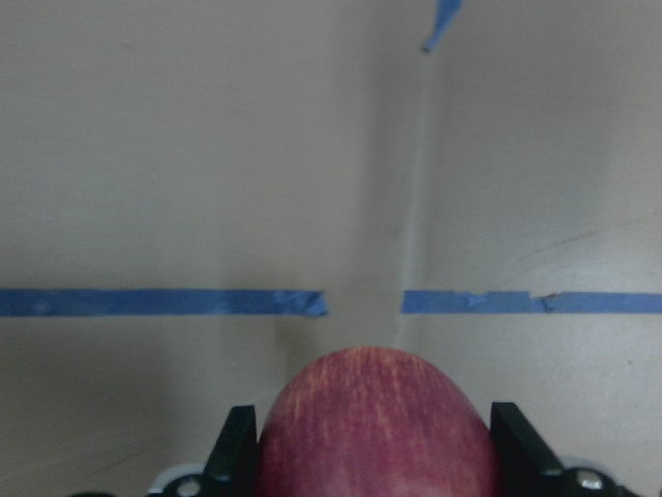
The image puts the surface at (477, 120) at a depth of 19.3 cm.
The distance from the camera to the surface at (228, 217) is 17.8 cm.
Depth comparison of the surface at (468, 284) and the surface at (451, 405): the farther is the surface at (468, 284).
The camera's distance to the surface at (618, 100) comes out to 20.6 cm.
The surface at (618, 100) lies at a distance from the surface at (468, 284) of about 10.3 cm.
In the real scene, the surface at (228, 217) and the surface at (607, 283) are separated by 17.4 cm, point to point.
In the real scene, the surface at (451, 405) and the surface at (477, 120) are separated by 11.4 cm, point to point.
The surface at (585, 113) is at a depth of 20.4 cm.
